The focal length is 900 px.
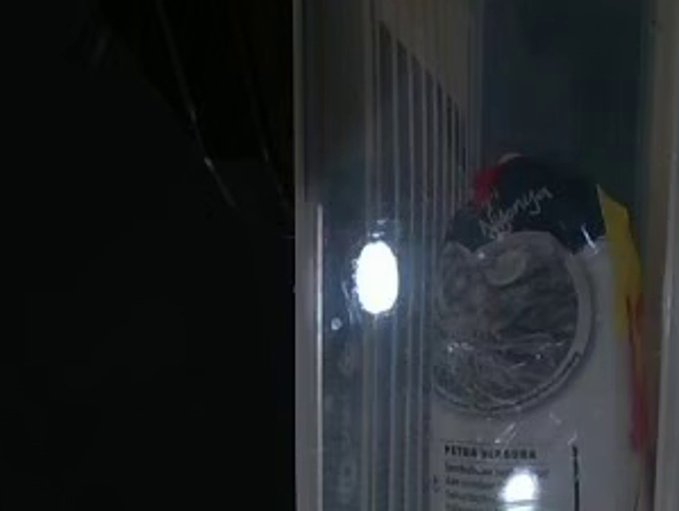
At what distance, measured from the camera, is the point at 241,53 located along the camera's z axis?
0.285 ft

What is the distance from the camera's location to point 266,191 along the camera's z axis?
0.096m

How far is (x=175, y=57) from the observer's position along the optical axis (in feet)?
0.273

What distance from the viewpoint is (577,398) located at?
0.114m

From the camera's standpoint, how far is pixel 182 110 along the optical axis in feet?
0.286

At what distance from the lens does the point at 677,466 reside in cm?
9.8

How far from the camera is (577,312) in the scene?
4.47 inches
